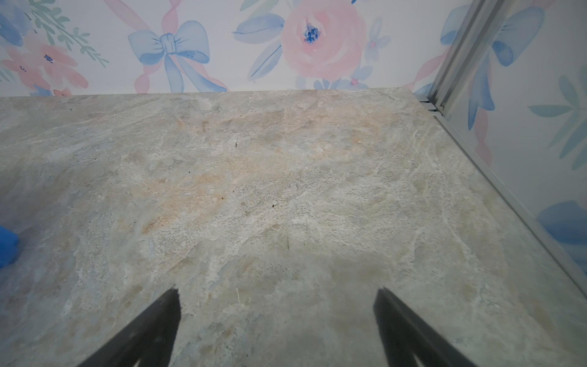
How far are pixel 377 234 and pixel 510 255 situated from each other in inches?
4.46

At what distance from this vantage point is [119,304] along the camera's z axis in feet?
0.56

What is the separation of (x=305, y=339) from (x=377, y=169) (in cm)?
19.2

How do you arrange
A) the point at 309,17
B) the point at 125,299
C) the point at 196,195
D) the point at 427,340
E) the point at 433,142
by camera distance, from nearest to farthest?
the point at 427,340
the point at 125,299
the point at 196,195
the point at 433,142
the point at 309,17

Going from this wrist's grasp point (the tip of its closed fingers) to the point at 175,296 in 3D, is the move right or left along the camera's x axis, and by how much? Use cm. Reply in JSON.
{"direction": "left", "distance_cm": 4.4}

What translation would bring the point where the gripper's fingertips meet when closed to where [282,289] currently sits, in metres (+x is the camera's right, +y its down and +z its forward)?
(0.003, 0.033, 0.078)

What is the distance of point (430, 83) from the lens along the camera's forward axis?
0.40 m

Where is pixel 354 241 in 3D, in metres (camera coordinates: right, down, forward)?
(0.072, 0.053, 0.197)

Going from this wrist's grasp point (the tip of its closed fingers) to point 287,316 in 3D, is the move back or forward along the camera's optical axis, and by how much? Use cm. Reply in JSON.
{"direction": "forward", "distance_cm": 6.5}

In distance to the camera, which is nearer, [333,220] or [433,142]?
[333,220]

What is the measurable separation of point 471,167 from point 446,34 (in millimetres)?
238

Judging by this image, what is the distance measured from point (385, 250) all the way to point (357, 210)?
4.5 centimetres

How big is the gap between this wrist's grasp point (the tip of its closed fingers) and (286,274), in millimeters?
89

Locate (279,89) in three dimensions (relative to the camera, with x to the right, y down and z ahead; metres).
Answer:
(0.001, -0.171, 0.404)

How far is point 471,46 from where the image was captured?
328 mm

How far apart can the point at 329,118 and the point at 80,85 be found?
50.0 centimetres

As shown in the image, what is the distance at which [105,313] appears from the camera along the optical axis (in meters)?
0.17

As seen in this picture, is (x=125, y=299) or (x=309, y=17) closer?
(x=125, y=299)

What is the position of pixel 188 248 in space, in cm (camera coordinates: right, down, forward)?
(-8.8, 5.9, 19.8)

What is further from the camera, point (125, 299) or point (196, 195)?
point (196, 195)

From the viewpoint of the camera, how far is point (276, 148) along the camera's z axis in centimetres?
28.9

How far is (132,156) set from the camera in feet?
0.95

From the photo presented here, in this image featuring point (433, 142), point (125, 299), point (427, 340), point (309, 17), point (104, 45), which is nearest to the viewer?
point (427, 340)

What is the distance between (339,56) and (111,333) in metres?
0.45

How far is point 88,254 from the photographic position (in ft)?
0.65

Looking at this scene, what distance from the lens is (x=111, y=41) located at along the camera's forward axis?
365mm

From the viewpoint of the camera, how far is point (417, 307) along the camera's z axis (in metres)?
0.16
